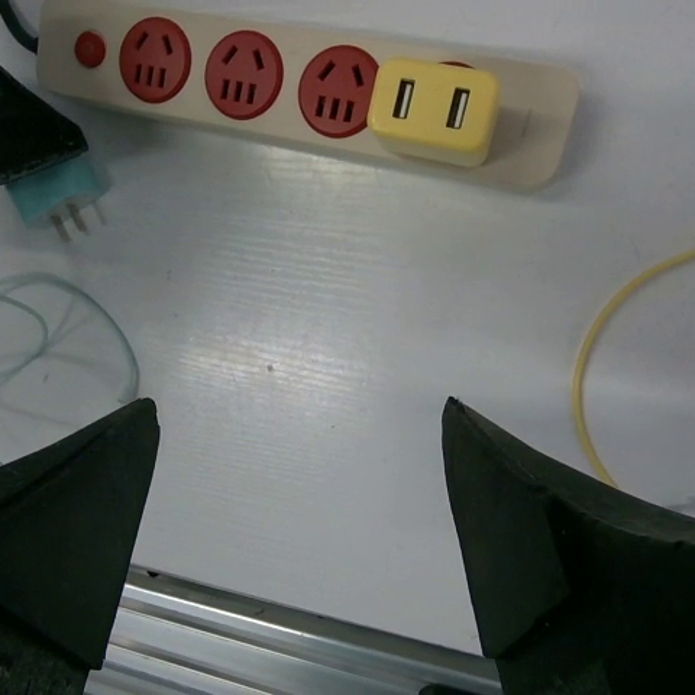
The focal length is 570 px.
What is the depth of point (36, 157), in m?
0.259
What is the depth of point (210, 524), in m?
0.327
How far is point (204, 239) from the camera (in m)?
0.298
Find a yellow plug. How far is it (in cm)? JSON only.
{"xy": [432, 109], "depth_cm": 18.3}
